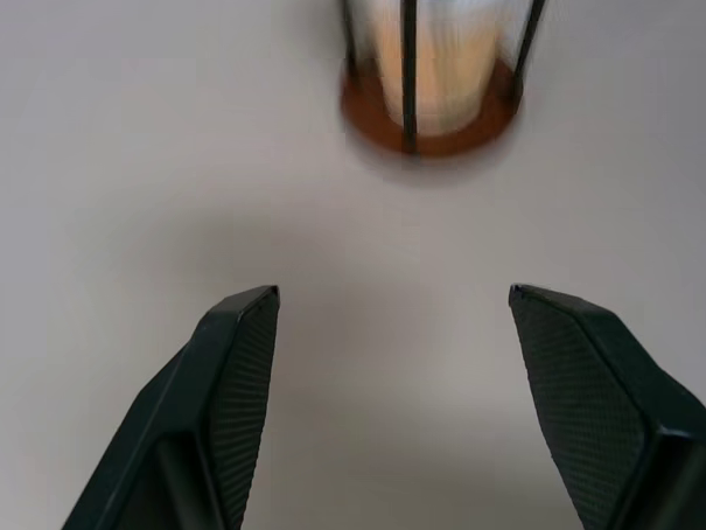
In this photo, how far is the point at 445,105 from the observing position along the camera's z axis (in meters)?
0.24

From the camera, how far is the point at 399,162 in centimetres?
25.8

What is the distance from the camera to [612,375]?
0.218 ft

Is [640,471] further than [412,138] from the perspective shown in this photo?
No

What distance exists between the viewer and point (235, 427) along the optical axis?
0.230ft

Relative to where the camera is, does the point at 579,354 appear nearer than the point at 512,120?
Yes

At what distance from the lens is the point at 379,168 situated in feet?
0.84

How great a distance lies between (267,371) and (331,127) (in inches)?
8.13

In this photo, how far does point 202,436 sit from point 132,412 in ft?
0.04

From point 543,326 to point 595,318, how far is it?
0.01 m

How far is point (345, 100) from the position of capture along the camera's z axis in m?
0.27

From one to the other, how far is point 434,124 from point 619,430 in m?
0.21

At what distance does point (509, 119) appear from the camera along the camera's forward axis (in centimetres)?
25.0

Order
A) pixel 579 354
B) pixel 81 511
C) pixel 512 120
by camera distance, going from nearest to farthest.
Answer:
pixel 81 511 < pixel 579 354 < pixel 512 120

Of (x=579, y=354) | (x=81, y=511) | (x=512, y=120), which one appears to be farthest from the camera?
(x=512, y=120)

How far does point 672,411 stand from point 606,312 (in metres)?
0.02

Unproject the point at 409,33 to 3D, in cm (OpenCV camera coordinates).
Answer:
(2.3, -9.6, 19.0)

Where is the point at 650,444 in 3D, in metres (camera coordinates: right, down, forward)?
(0.039, 0.023, 0.060)

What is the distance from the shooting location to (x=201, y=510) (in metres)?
0.06

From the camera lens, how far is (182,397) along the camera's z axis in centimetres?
6.3

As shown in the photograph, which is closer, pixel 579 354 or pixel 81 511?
pixel 81 511

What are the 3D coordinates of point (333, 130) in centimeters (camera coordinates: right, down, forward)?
(-1.2, -7.9, 27.0)

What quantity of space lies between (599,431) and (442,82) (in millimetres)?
193
